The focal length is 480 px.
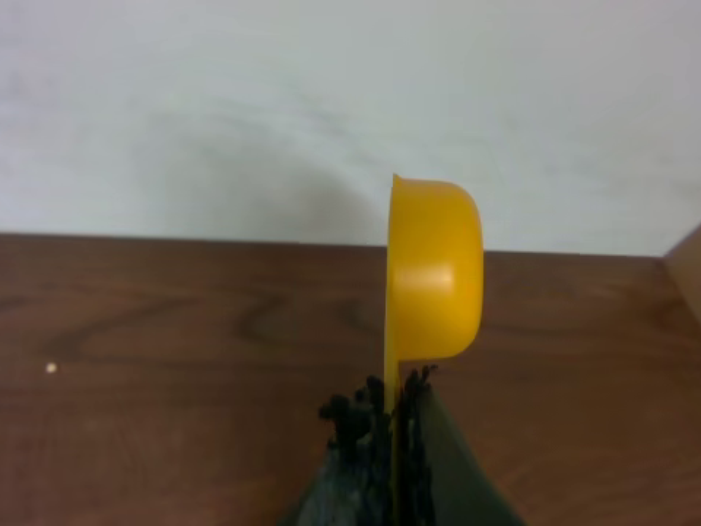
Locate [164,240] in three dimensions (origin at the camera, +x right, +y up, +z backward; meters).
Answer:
(-0.170, 0.021, -0.449)

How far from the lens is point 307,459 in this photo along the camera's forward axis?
362mm

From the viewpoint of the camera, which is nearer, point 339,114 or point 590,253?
point 339,114

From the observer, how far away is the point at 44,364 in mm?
362

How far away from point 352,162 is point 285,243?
0.120m

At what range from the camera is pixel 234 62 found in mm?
314

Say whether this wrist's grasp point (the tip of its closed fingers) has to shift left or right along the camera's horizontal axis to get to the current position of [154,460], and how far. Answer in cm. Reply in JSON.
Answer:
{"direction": "left", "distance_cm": 14.3}

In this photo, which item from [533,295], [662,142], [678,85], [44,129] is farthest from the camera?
[533,295]

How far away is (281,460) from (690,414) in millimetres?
430

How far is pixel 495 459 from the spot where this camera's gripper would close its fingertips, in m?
0.349

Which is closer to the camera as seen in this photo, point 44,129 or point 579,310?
point 44,129

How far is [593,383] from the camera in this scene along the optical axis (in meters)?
0.468

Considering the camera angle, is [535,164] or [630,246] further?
[630,246]

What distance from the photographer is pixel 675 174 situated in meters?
0.483

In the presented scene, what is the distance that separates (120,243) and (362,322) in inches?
8.98

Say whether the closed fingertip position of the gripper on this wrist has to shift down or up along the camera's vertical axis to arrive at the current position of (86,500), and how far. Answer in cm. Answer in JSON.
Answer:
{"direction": "down", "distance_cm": 11.8}

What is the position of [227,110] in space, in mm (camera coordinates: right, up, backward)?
(-87, 108, -343)

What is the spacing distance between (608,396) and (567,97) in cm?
29.9

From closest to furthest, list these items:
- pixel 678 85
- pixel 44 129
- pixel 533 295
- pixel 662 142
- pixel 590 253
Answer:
pixel 44 129 → pixel 678 85 → pixel 662 142 → pixel 533 295 → pixel 590 253

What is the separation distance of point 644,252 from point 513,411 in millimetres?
338

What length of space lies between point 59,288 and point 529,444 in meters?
0.418

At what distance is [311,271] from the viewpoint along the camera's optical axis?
0.467 metres

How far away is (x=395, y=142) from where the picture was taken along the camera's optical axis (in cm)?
39.0

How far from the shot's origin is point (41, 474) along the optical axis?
32.1cm

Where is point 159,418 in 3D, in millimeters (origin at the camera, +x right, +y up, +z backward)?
(-138, -113, -357)

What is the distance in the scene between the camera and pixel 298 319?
433 millimetres

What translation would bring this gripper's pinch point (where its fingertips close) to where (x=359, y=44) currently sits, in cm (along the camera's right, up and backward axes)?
(-0.1, 18.1, -22.2)
